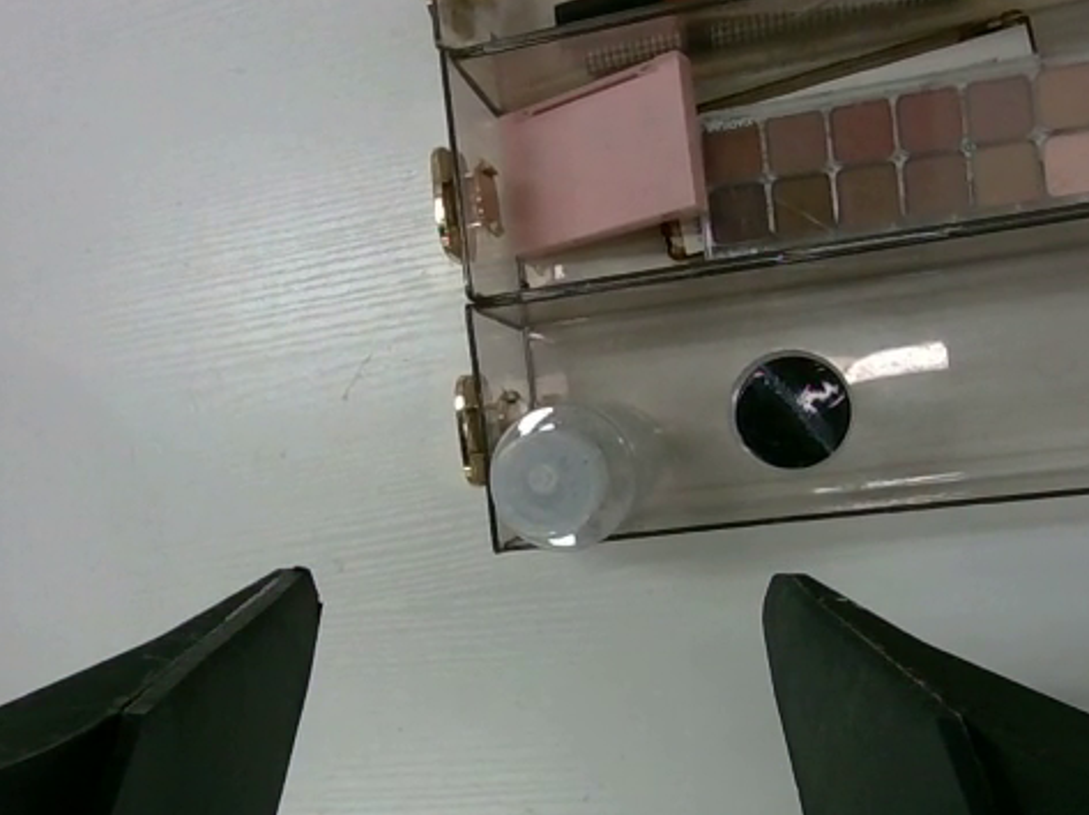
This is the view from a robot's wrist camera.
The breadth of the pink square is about five centimetres.
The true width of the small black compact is three centimetres.
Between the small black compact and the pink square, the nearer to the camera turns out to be the small black compact.
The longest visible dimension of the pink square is seven centimetres.
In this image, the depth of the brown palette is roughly twenty-nine centimetres.
